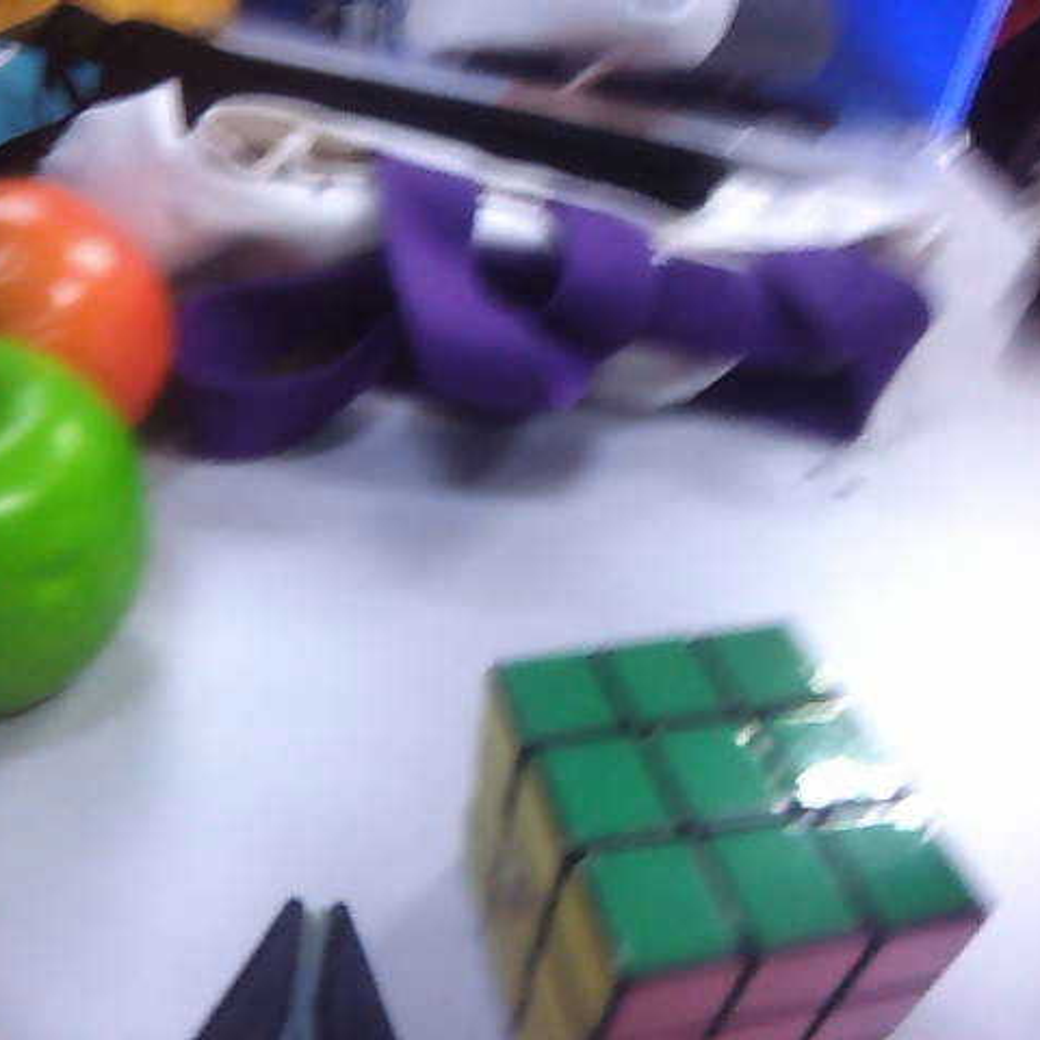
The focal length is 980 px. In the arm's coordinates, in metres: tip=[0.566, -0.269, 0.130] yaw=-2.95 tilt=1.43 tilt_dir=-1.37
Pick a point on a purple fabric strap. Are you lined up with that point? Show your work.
Purple fabric strap: pixel (566, 302)
Going straight down, the gripper lands: below the picture
Offset right in the picture ≈ 0.051 m
Offset up in the picture ≈ 0.216 m
Picture right, in the arm's axes = (cos(yaw), sin(yaw)) = (cos(-2.95), sin(-2.95)) = (-0.982, -0.190)
Picture up, in the arm's axes = (-sin(yaw), cos(yaw)) = (0.190, -0.982)
Move = offset right × picture right + offset up × picture up = 0.051 × (-0.982, -0.190) + 0.216 × (0.190, -0.982) = (-0.009, -0.222) m
Goal = tip + move = (0.566, -0.269) + (-0.009, -0.222) = (0.557, -0.491) m
Distance to move = √((-0.009)² + (-0.222)²) = 0.222 m
Lined up (within 0.02 m)? 0.222 ≥ 0.02, so no
